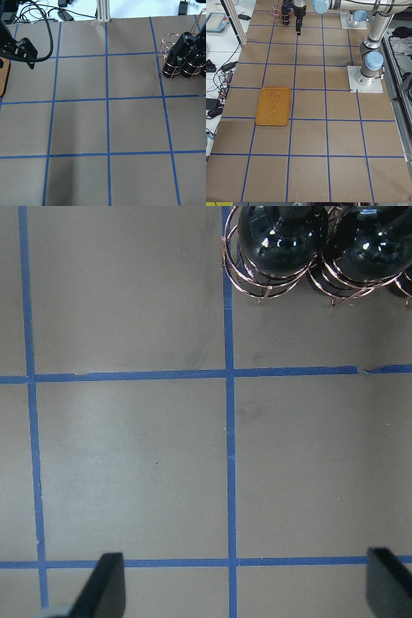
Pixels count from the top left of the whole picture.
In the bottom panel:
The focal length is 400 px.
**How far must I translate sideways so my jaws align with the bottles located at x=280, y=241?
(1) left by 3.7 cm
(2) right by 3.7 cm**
2

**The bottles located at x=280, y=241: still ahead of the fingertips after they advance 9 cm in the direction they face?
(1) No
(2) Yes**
2

